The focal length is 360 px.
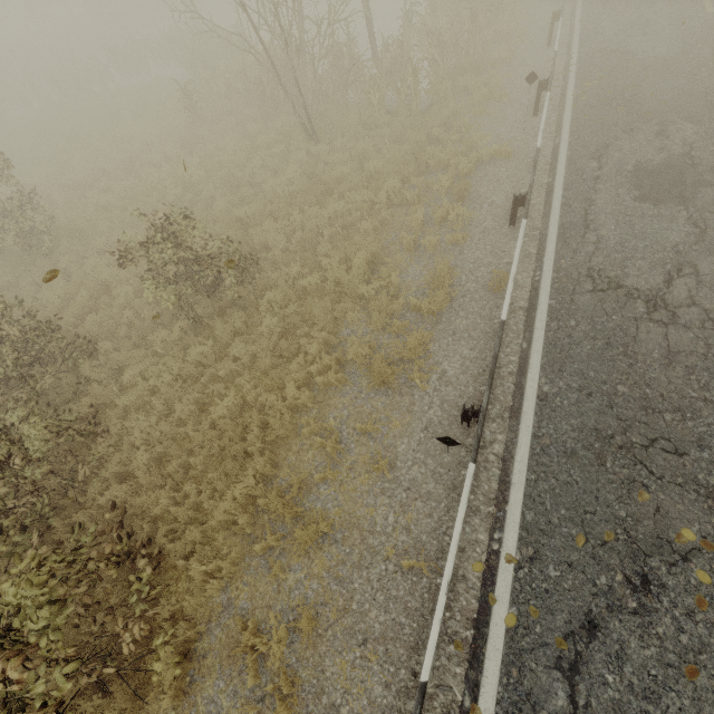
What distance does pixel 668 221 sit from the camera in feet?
22.7

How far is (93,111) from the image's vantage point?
20000mm

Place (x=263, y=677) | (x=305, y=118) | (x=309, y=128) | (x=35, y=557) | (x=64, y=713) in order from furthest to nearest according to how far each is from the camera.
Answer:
(x=305, y=118)
(x=309, y=128)
(x=64, y=713)
(x=263, y=677)
(x=35, y=557)

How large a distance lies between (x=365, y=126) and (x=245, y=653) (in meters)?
14.6

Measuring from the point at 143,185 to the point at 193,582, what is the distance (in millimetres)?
13557

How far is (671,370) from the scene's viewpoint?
535 cm

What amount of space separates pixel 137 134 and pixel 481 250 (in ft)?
57.3

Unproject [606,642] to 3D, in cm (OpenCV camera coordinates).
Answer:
(274, 313, 392)

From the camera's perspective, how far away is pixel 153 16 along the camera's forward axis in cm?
3162

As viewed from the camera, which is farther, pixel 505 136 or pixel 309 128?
pixel 309 128

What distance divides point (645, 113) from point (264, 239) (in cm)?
1020

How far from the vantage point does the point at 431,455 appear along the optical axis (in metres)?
5.66

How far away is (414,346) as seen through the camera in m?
6.89

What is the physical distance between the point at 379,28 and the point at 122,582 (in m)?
26.1

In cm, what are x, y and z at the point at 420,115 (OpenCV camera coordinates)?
(203, -778, 1149)

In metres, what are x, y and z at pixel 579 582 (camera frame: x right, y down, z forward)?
(2.65, 2.69, 4.25)

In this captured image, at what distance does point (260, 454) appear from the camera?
21.3 feet

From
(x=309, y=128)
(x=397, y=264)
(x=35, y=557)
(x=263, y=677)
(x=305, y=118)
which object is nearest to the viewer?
(x=35, y=557)

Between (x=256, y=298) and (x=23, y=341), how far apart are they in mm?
4837

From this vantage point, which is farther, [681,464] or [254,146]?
[254,146]

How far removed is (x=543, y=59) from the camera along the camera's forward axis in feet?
40.4

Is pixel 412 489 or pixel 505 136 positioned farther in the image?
pixel 505 136

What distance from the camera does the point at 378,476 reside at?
5660 millimetres
